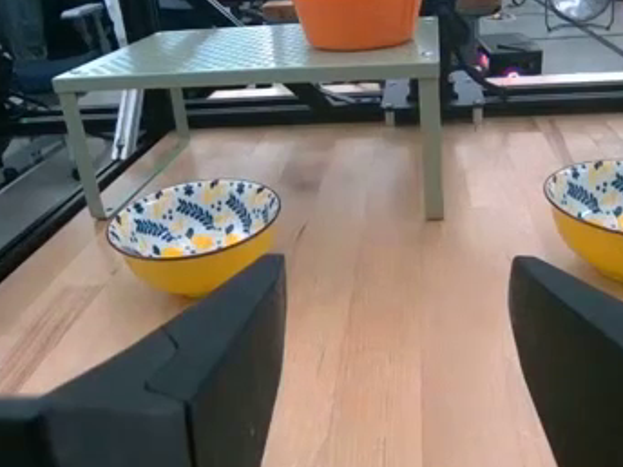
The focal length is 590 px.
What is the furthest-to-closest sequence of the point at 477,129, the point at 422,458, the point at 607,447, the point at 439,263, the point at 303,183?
1. the point at 477,129
2. the point at 303,183
3. the point at 439,263
4. the point at 422,458
5. the point at 607,447

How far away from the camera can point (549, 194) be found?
394mm

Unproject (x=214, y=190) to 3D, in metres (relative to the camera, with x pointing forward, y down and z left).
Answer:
(0.472, -0.034, 0.076)

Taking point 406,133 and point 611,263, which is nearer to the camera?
point 611,263

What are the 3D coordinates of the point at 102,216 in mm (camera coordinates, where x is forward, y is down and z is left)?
(563, -17, 196)

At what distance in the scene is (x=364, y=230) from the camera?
0.487 m

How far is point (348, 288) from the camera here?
0.415 metres

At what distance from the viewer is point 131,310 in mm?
425

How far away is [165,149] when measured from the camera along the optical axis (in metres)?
0.735

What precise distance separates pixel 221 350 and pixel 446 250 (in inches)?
15.31

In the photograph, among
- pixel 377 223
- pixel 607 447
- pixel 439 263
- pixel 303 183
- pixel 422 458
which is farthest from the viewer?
pixel 303 183

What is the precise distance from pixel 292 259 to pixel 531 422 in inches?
8.71

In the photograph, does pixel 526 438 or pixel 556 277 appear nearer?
pixel 556 277

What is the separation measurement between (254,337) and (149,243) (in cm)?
38.4

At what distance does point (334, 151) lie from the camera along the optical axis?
66.3cm

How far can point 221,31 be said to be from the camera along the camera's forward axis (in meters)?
0.642

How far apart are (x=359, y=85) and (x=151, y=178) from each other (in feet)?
1.067

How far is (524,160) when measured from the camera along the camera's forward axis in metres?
0.581

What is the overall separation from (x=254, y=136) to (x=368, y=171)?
0.203 m

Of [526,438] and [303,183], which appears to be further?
[303,183]

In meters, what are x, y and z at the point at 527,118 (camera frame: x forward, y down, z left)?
(0.695, -0.140, -0.264)

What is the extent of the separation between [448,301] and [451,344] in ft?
0.145

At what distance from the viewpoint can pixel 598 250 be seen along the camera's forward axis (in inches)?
14.36
